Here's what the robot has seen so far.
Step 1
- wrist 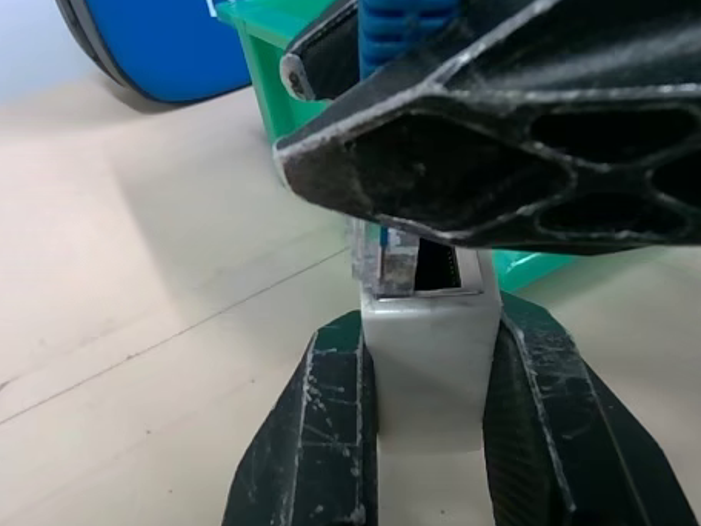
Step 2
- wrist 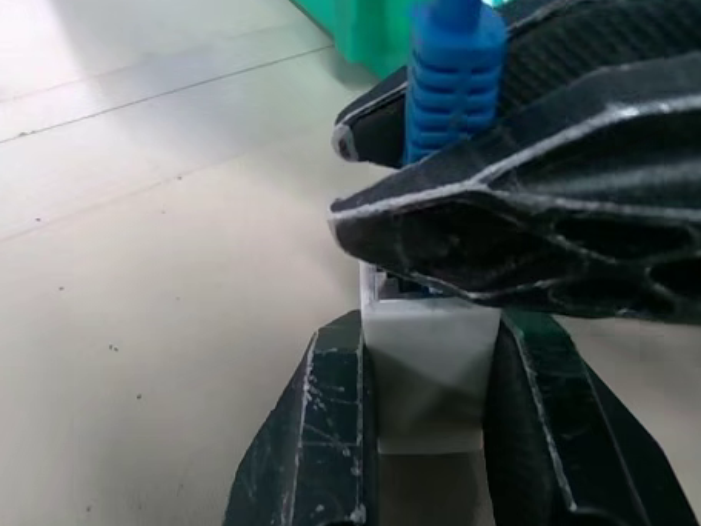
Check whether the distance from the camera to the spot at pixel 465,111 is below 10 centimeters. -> yes
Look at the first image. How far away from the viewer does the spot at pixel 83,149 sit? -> around 35.5 centimeters
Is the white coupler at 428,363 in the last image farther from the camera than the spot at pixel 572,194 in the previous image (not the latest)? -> yes
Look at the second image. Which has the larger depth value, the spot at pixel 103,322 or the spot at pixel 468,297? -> the spot at pixel 103,322
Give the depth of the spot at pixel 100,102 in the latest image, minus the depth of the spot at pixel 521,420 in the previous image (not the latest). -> 10.1 centimeters
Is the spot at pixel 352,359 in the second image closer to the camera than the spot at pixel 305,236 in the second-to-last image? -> yes
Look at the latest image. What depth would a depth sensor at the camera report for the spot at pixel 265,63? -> around 18.4 centimeters
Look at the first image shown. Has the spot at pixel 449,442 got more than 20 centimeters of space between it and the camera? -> no
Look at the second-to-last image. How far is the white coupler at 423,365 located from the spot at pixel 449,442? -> around 1.5 centimeters
